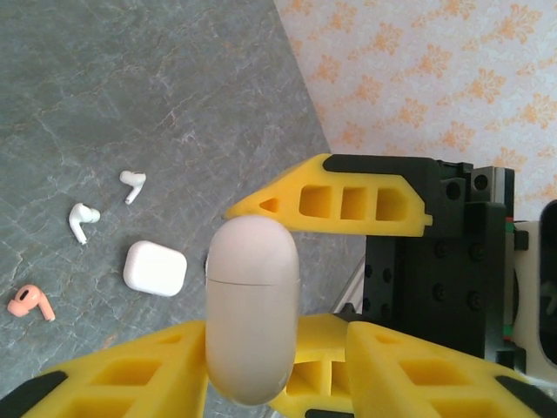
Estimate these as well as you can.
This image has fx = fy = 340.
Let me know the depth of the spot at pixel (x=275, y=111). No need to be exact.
56 centimetres
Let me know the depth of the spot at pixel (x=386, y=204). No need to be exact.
12 centimetres
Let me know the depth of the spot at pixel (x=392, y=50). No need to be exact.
62 centimetres
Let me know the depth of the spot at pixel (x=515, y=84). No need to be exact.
55 centimetres
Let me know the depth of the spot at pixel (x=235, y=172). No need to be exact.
45 centimetres
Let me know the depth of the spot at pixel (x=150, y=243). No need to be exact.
31 centimetres
